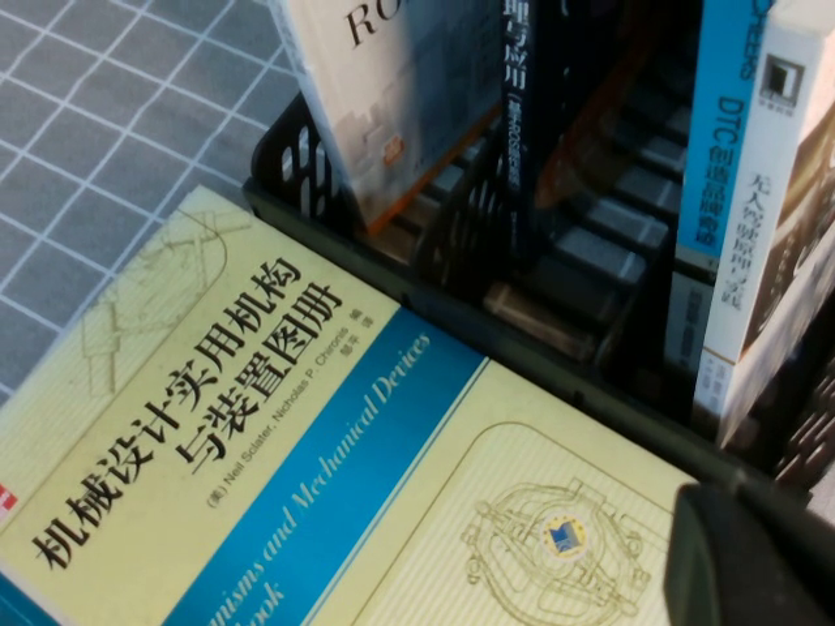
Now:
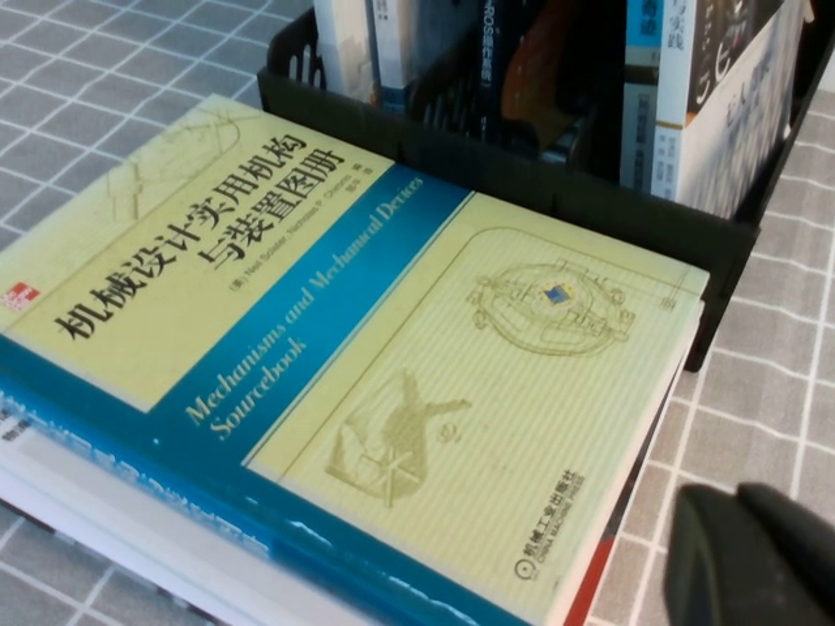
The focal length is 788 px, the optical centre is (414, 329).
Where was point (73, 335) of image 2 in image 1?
[51, 563]
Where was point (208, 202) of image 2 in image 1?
[189, 368]
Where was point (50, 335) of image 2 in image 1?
[28, 562]
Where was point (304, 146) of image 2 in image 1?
[298, 278]
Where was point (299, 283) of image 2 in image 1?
[281, 500]
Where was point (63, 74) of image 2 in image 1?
[52, 63]
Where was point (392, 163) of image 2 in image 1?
[396, 308]
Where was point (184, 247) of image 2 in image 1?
[162, 437]
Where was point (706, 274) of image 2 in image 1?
hidden
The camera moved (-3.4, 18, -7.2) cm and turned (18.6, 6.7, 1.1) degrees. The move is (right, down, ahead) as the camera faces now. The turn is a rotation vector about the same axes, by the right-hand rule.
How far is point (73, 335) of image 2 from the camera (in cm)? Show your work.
In image 1: (51, 563)
Lens distortion: small
With the camera's turn undone = (51, 563) rotated by (-18.6, -6.7, -1.1) degrees = (-141, 926)
Parallax in y = 926 - 335 = 591 px
Pixels from centre = 926 - 329 = 597 px
Depth = (focal length * move down - pixels from centre * move ahead) / parallax = (788 * 18 - 597 * (-7.2)) / 591 = (14184 - (-4298.4)) / 591 = 18482.4 / 591 = 31.3 cm
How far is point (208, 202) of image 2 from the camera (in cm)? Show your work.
In image 1: (189, 368)
Lens distortion: small
With the camera's turn undone = (189, 368) rotated by (-18.6, -6.7, -1.1) degrees = (67, 653)
Parallax in y = 653 - 202 = 451 px
Pixels from centre = 653 - 329 = 324 px
Depth = (focal length * move down - pixels from centre * move ahead) / parallax = (788 * 18 - 324 * (-7.2)) / 451 = (14184 - (-2332.8)) / 451 = 16516.8 / 451 = 36.6 cm
